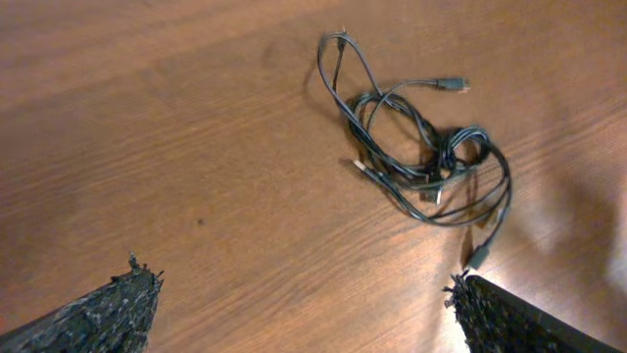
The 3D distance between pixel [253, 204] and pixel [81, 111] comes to 0.188 metres.
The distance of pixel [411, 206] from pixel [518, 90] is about 0.207 metres.
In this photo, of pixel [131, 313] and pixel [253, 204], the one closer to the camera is pixel [131, 313].
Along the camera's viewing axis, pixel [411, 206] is 0.320 metres out.
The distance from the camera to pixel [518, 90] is 0.379 metres.
